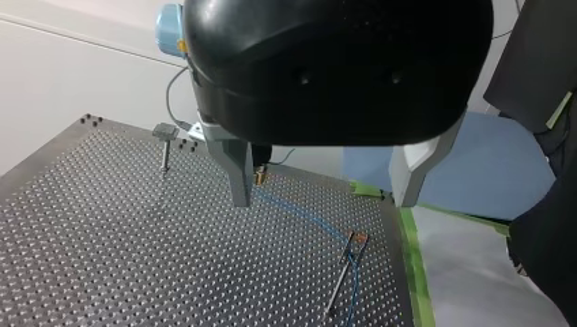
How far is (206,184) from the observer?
91.9 cm

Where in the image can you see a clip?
[355, 243]

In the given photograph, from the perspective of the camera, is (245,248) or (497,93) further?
(497,93)

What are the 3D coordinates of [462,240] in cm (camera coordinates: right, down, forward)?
(40.7, 15.4, 100.0)

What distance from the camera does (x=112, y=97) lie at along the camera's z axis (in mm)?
1487

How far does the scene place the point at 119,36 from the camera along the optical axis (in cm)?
147.0

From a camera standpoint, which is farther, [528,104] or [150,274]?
[528,104]

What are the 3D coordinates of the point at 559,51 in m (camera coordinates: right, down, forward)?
(0.850, -0.399, 1.319)

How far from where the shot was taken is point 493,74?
160.6 cm

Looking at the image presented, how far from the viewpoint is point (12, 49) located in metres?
1.423

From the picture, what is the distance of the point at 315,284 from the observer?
29.08 inches

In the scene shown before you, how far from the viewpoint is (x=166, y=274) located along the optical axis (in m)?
0.673

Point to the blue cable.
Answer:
(306, 217)

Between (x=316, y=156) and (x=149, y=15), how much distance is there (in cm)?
82.6

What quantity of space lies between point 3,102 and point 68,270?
4.036 feet

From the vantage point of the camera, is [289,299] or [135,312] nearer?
[135,312]

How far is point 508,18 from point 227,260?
1379mm

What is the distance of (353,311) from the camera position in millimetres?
709

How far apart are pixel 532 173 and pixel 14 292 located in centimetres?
131.3
